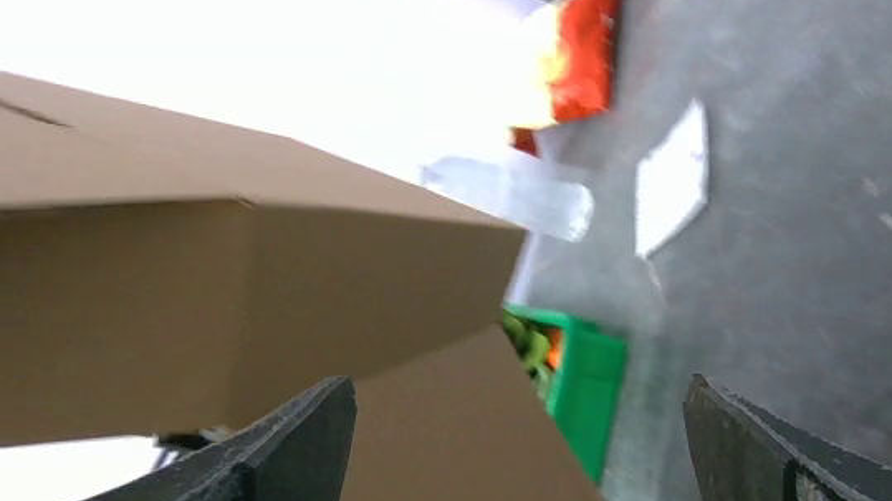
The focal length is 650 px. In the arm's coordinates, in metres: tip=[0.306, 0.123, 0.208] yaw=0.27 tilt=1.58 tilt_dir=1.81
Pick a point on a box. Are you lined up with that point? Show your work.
Box: at (196, 268)
Spot straight below the gripper: right of the image
Error right in the image ≈ -0.011 m
Error up in the image ≈ 0.023 m
Image right, in the arm's axes = (cos(yaw), sin(yaw)) = (cos(0.27), sin(0.27)) = (0.964, 0.267)
Image up, in the arm's axes = (-sin(yaw), cos(yaw)) = (-0.267, 0.964)
Move = error right * image right + error up * image up = -0.011 * (0.964, 0.267) + 0.023 * (-0.267, 0.964) = (-0.017, 0.019) m
Target = tip + move = (0.306, 0.123) + (-0.017, 0.019) = (0.289, 0.142) m
Length of the move = sqrt((-0.017)^2 + 0.019^2) = 0.025 m
Lined up (within 0.02 m)? 0.025 >= 0.02, so no
